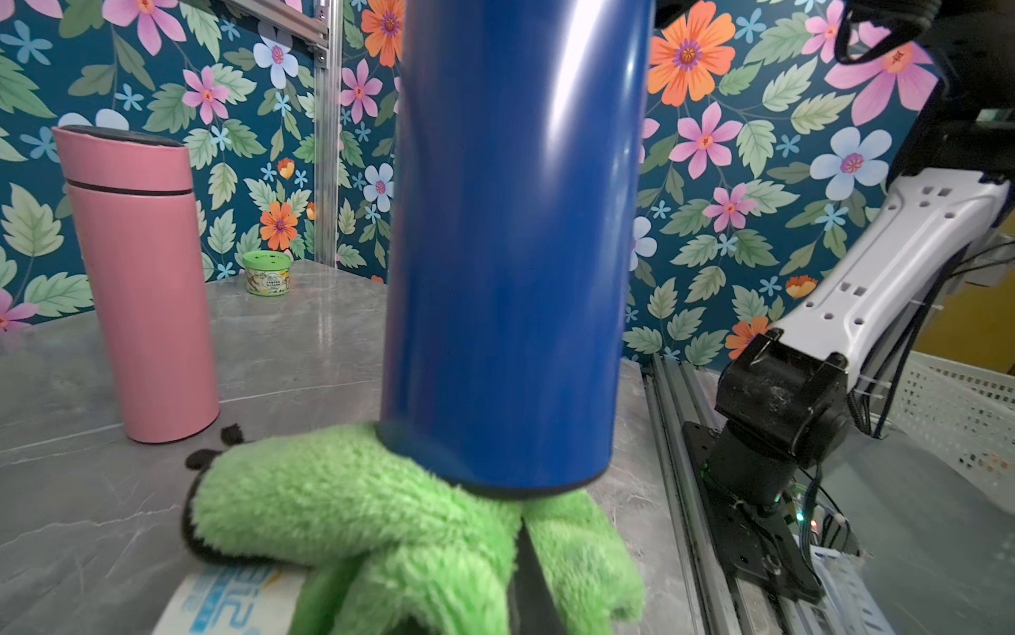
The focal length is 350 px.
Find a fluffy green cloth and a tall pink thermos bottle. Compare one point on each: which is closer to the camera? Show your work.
Fluffy green cloth: at (315, 499), depth ~ 7.3 cm
Tall pink thermos bottle: at (125, 170), depth ~ 22.3 cm
Comparison: 7.3 < 22.3
Closer to the camera: fluffy green cloth
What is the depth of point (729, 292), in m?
0.580
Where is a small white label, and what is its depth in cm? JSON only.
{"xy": [230, 611], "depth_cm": 7.1}
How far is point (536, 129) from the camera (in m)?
0.069
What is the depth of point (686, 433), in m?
0.435
